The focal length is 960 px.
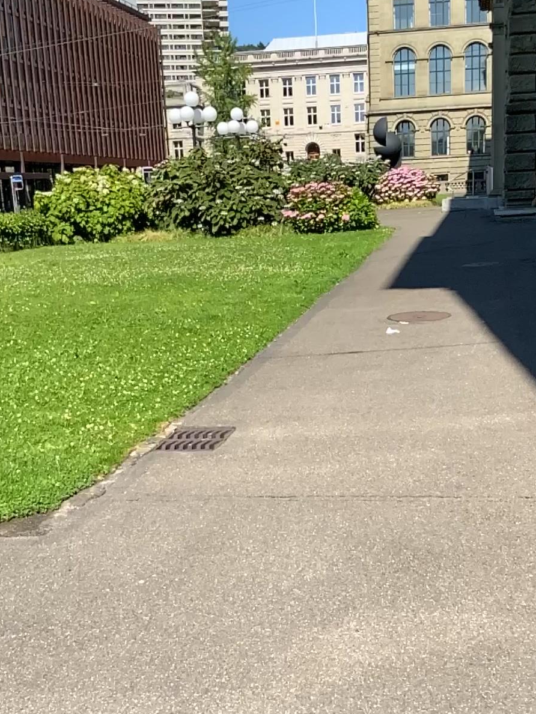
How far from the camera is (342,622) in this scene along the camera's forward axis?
323cm

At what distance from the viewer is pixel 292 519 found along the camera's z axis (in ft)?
13.9

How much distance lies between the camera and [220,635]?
320cm

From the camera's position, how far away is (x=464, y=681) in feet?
9.12

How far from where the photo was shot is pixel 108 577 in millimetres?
3767

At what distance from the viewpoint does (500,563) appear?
3.60 metres

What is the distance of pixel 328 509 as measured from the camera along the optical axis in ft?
14.1

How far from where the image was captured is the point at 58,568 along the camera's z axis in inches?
153
